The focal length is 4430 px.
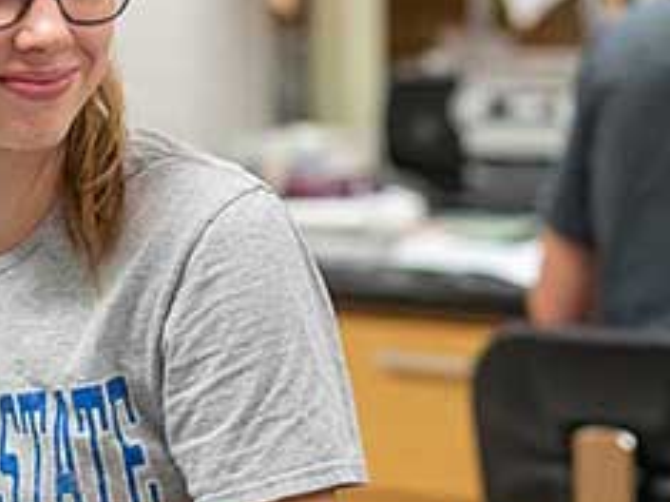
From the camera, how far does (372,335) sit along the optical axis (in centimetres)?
534

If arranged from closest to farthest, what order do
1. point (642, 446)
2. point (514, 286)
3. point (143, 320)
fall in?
point (143, 320) → point (642, 446) → point (514, 286)

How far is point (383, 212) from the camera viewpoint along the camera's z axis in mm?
5679

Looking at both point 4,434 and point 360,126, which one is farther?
point 360,126

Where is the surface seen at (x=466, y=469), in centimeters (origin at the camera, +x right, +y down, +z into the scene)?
(15, 26, 524)

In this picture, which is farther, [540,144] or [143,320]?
[540,144]

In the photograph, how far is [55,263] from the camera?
297 cm

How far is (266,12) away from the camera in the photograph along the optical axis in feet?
19.9

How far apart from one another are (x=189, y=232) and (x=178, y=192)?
0.05m

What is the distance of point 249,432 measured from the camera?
2.84 meters

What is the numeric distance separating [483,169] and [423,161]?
168 mm

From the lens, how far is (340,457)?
285 cm

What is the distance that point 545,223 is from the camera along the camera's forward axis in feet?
15.9

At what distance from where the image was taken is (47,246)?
2.98 m

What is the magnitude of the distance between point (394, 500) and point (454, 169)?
979 mm

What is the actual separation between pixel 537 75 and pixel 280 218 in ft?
10.2

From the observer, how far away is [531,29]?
249 inches

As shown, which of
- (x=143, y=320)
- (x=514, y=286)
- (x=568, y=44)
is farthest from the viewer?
(x=568, y=44)

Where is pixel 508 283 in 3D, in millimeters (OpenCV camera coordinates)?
(205, 39, 5223)

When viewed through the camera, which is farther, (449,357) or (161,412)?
(449,357)

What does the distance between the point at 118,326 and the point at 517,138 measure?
125 inches

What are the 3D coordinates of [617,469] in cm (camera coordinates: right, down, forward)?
(27, 21, 424)

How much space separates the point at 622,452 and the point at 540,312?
2.19 ft
